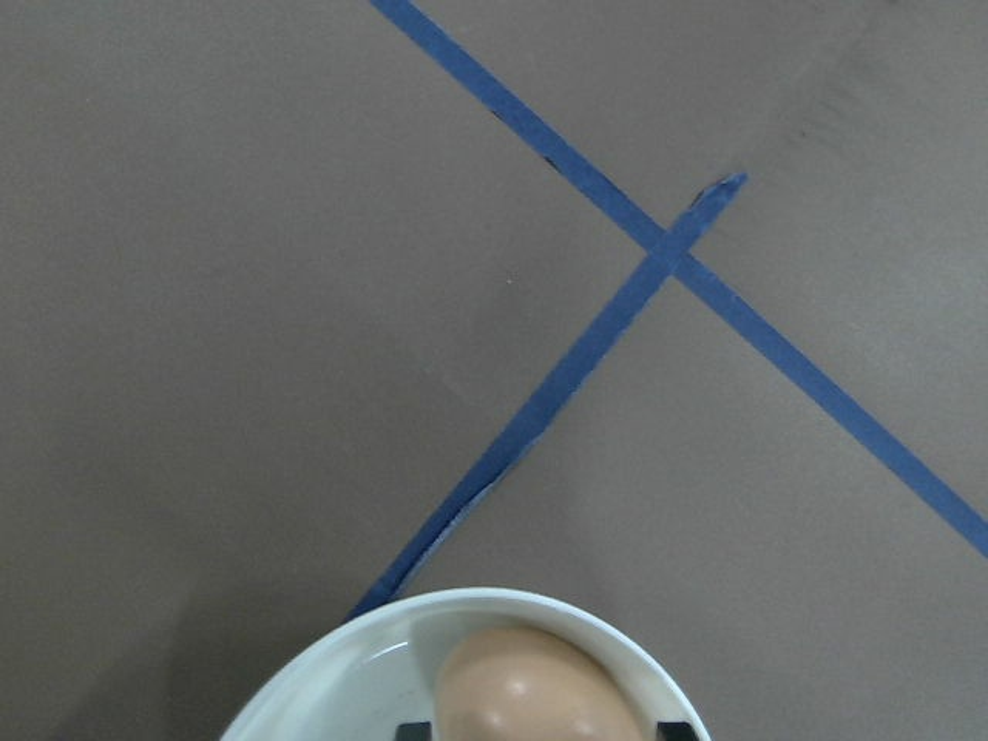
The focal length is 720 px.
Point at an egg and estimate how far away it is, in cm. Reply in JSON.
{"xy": [513, 683], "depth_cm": 17.0}
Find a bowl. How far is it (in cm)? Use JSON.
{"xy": [362, 683], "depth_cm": 18.9}
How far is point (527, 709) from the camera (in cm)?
16.5
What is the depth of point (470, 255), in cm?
22.2
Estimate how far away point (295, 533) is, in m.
0.199
